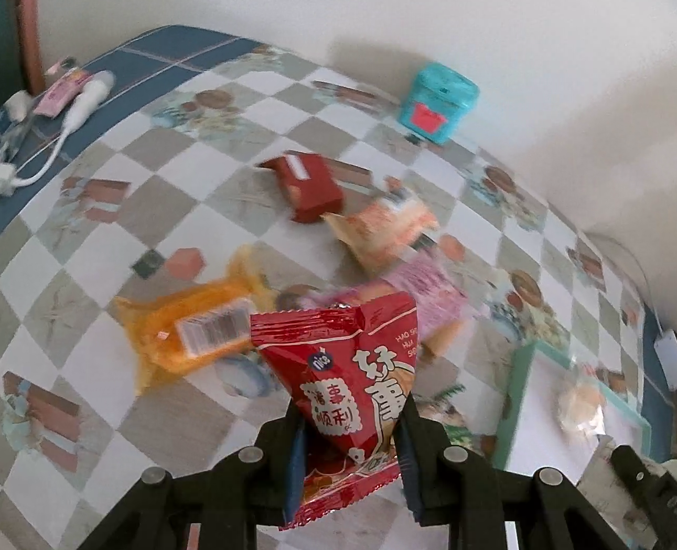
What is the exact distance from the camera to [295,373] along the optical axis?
0.308ft

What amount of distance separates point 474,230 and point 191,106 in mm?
355

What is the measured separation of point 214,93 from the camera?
33.7 cm

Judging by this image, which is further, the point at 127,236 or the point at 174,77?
the point at 174,77

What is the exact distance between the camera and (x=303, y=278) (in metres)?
0.248

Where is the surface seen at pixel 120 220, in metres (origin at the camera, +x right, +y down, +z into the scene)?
(-0.187, -0.052, 0.229)

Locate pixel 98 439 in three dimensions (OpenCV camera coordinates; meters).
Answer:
(-0.163, 0.103, 0.150)

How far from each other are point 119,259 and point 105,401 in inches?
4.34

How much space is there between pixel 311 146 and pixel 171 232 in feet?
0.557

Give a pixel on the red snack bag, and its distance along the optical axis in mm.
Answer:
(345, 387), 93 mm

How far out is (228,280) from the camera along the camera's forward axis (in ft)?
0.599

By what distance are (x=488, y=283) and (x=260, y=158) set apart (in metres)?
0.256

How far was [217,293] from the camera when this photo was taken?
0.576 feet

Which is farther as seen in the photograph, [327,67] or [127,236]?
[327,67]

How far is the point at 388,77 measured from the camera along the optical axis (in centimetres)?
41.2

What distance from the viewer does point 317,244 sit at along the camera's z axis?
26.6 cm

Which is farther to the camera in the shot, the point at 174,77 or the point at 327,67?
the point at 327,67

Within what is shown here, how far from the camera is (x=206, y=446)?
0.564 feet
